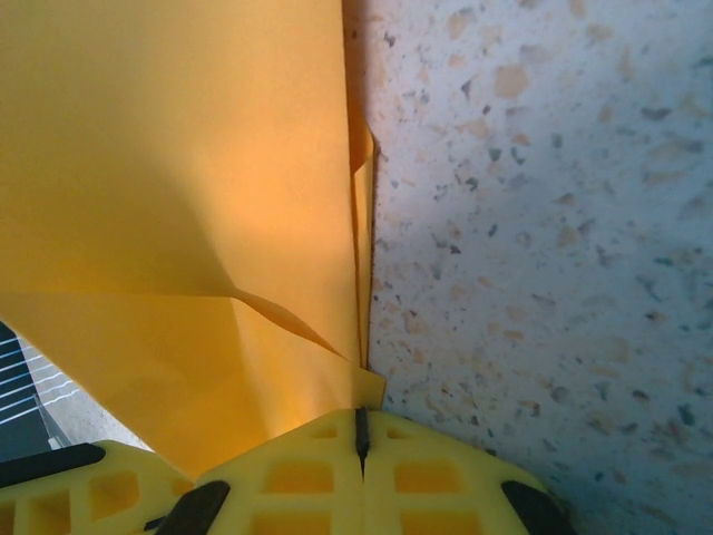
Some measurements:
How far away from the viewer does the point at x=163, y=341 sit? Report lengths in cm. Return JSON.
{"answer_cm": 9.7}
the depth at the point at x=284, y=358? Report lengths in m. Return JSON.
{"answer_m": 0.097}
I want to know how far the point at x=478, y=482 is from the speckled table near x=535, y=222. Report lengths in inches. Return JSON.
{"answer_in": 1.5}
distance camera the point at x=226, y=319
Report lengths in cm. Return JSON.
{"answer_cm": 10.2}
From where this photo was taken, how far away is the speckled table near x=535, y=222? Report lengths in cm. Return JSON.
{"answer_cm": 5.7}
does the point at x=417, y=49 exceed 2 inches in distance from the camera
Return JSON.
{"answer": true}
